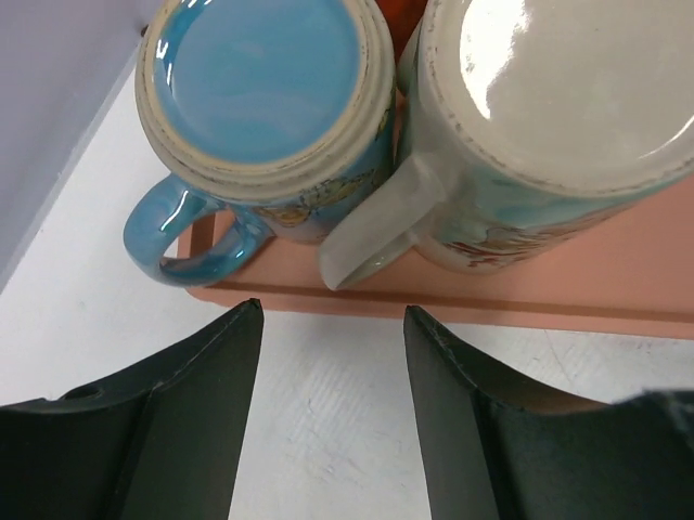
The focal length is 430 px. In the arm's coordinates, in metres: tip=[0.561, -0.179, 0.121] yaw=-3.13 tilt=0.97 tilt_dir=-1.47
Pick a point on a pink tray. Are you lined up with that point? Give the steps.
Pink tray: pixel (622, 276)
Spot straight below the gripper: (356, 308)
Offset right in the picture ~ 0.139 m
Offset up in the picture ~ 0.017 m
Picture right, in the arm's axes = (cos(yaw), sin(yaw)) = (cos(-3.13), sin(-3.13)) = (-1.000, -0.012)
Picture up, in the arm's axes = (-sin(yaw), cos(yaw)) = (0.012, -1.000)
Move = offset right * picture right + offset up * picture up = 0.139 * (-1.000, -0.012) + 0.017 * (0.012, -1.000) = (-0.139, -0.019) m
New position = tip + move = (0.561, -0.179) + (-0.139, -0.019) = (0.422, -0.198) m
Length of the move = sqrt((-0.139)**2 + (-0.019)**2) = 0.140 m
Lined up (within 0.02 m)? 0.140 >= 0.02, so no
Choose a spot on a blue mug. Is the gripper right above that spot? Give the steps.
Blue mug: pixel (266, 96)
Spot straight below the gripper: (356, 308)
Offset right in the picture ~ -0.014 m
Offset up in the picture ~ 0.065 m
Picture right, in the arm's axes = (cos(yaw), sin(yaw)) = (cos(-3.13), sin(-3.13)) = (-1.000, -0.012)
Picture up, in the arm's axes = (-sin(yaw), cos(yaw)) = (0.012, -1.000)
Move = offset right * picture right + offset up * picture up = -0.014 * (-1.000, -0.012) + 0.065 * (0.012, -1.000) = (0.015, -0.065) m
New position = tip + move = (0.561, -0.179) + (0.015, -0.065) = (0.576, -0.244) m
Length of the move = sqrt(0.015**2 + (-0.065)**2) = 0.067 m
Lined up (within 0.02 m)? 0.067 >= 0.02, so no
